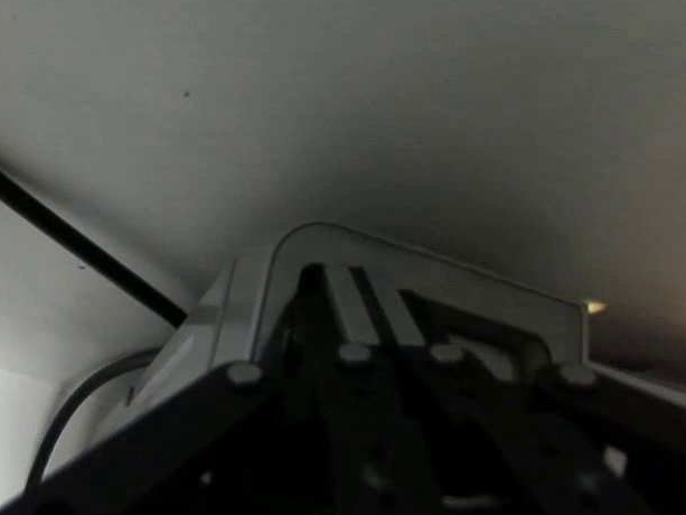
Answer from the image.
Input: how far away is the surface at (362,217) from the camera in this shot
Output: ~7.8 inches
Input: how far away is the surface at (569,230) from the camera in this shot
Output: ~7.4 inches
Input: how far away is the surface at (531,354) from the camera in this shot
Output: ~7.1 inches
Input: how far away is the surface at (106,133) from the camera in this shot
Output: ~7.0 inches
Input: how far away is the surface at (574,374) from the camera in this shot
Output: ~5.1 inches
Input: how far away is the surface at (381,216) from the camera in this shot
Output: ~7.7 inches
